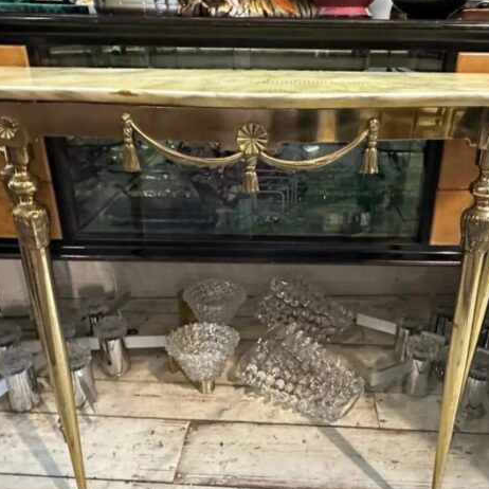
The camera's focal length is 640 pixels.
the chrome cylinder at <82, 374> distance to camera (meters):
1.5
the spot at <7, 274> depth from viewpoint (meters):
1.8
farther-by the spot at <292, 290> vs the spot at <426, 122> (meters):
0.8
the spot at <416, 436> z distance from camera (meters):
1.4
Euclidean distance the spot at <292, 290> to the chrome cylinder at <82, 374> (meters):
0.6
